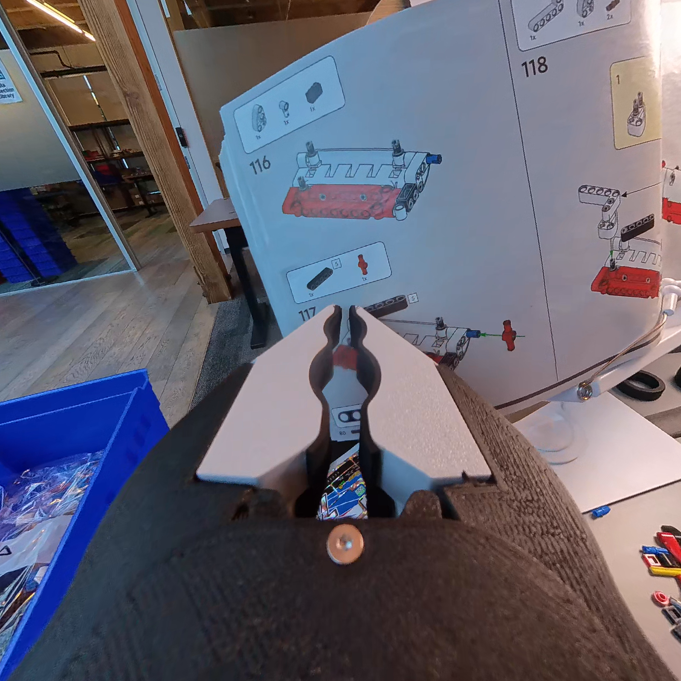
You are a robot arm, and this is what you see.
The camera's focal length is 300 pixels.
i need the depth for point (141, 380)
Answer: 36.6 cm.
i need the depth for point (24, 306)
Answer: 294.9 cm.
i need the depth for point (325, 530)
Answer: 5.2 cm.
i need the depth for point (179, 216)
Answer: 205.7 cm.
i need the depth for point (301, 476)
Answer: 7.1 cm.
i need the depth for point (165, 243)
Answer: 425.0 cm.
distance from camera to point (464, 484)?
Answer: 6.3 cm.
